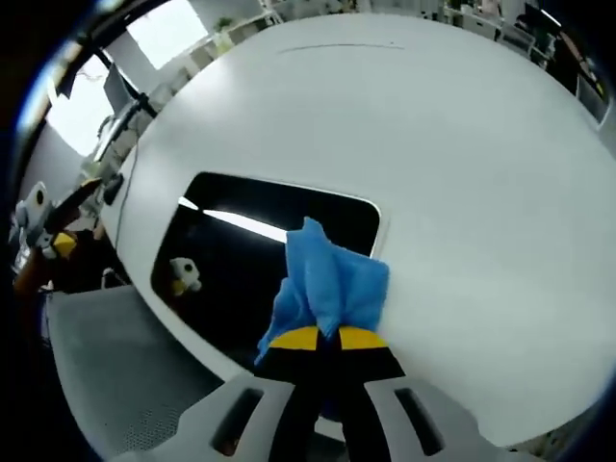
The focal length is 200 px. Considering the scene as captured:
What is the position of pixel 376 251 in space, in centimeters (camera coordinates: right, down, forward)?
(4.3, 1.2, 14.3)

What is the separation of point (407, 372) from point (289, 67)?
47.1 cm

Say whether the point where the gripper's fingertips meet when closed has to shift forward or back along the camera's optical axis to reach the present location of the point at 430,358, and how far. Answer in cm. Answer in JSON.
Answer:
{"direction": "back", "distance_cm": 1.9}

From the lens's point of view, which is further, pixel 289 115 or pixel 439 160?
pixel 289 115

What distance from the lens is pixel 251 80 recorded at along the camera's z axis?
0.998 feet

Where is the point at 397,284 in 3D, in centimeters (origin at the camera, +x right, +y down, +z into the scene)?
(5.6, 3.5, 13.3)

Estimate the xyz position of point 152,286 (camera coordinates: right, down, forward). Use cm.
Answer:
(-20.1, 6.2, 18.1)

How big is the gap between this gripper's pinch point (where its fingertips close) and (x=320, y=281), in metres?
0.035

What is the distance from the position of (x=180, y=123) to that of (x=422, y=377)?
0.557m

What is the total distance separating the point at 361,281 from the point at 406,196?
8.6 centimetres

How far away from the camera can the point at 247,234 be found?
0.170 m

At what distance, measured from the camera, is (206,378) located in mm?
135

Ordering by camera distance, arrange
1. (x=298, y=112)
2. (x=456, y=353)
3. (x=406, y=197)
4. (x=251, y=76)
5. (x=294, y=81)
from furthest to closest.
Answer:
(x=251, y=76) → (x=294, y=81) → (x=298, y=112) → (x=406, y=197) → (x=456, y=353)

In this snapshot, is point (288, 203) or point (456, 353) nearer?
point (456, 353)

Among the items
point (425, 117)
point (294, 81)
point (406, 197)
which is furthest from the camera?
point (294, 81)

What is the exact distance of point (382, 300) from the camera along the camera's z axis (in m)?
0.114

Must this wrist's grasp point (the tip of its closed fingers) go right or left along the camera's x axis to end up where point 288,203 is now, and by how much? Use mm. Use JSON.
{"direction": "left", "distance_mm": 36}

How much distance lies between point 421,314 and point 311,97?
276 millimetres

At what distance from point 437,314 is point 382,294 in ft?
0.171

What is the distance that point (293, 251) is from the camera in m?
0.126

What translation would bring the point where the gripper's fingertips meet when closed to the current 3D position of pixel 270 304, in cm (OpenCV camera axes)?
(-4.6, -0.3, 1.6)

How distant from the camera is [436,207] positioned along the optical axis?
14.5cm

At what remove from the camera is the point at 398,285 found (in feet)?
0.436

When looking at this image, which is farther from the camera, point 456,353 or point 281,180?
point 281,180

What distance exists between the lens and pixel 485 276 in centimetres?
11.7

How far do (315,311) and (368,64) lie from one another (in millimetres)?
371

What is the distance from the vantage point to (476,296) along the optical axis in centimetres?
11.5
